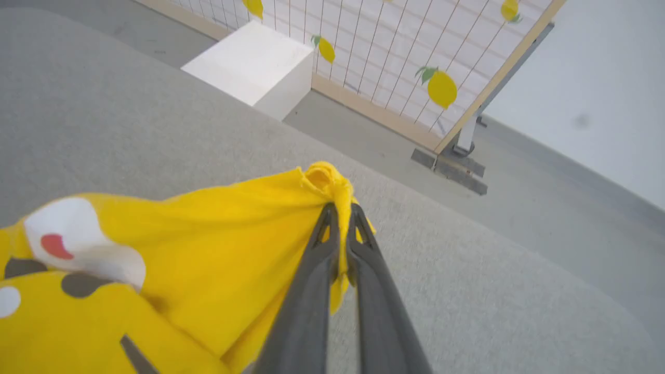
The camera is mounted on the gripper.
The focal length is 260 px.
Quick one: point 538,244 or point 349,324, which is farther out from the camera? Point 538,244
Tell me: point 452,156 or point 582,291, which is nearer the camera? Point 582,291
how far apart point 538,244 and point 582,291 Roughly 0.57m
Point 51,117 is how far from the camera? Roughly 0.26m
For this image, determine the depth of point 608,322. Roughly 0.27m
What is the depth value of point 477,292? Roughly 0.25m
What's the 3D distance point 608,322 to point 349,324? Roughly 0.30m
